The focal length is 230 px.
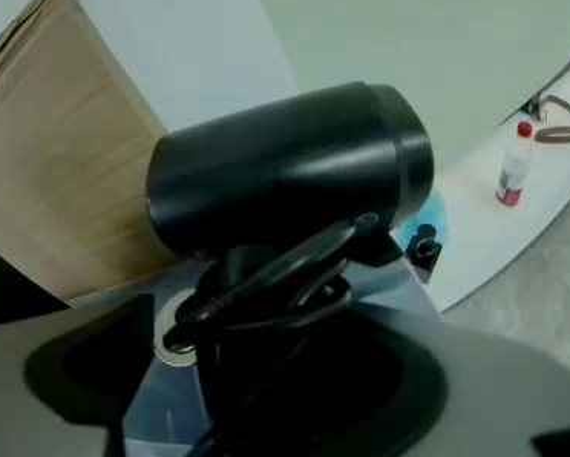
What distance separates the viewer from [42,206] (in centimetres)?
10.7

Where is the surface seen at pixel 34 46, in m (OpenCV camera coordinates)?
(-0.123, -0.089, 0.048)

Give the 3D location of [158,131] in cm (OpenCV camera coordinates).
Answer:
(-6.8, -5.3, 10.6)

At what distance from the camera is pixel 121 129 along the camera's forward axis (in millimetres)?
95

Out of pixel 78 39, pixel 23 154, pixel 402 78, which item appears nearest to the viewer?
pixel 78 39

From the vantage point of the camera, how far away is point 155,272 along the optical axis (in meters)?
0.166

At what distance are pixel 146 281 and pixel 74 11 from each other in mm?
187

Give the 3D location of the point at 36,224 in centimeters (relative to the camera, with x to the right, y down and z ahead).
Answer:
(-18.9, 0.7, 11.5)

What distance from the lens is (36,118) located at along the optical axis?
7.2 cm

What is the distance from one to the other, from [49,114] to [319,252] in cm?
15.7

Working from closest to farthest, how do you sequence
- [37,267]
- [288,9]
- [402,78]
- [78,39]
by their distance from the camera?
1. [78,39]
2. [37,267]
3. [288,9]
4. [402,78]

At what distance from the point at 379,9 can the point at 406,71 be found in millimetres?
103

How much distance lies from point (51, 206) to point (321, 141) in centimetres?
17.9

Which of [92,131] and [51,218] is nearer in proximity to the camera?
[92,131]

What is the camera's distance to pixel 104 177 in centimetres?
10.9

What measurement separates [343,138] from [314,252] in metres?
0.042

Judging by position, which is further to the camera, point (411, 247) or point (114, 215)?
point (411, 247)

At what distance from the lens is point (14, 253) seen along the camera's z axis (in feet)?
0.411

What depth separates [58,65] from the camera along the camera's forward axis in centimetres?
6.1

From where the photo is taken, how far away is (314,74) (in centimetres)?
27.8

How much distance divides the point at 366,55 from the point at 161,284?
37.8 cm

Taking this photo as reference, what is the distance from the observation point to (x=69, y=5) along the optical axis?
45 mm

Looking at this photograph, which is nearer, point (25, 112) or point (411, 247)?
point (25, 112)
